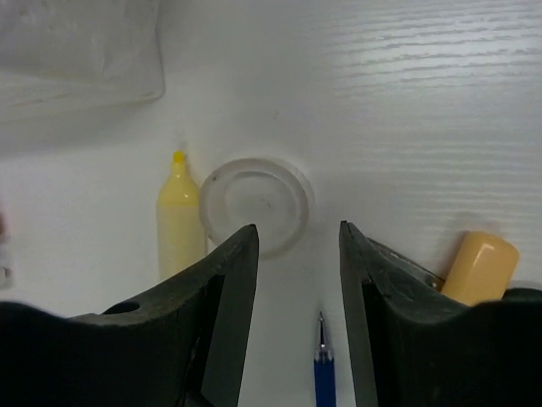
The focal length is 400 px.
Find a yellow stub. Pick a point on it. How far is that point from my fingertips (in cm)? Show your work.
Where the fingertips would meet: at (297, 233), depth ≈ 14.9 cm
Yellow stub: at (485, 261), depth ≈ 16.9 cm
Ahead = object depth − fingertip depth = 16.9 − 14.9 = 2.0 cm
Right of the fingertips ≈ 8.0 cm
Down from the fingertips ≈ 1.5 cm
Distance = √(ahead² + right² + down²) = √(2.0² + 8.0² + 1.5²) = 8.4 cm
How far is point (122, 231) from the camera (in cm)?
20.7
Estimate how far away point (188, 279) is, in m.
0.092
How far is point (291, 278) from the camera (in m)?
0.198
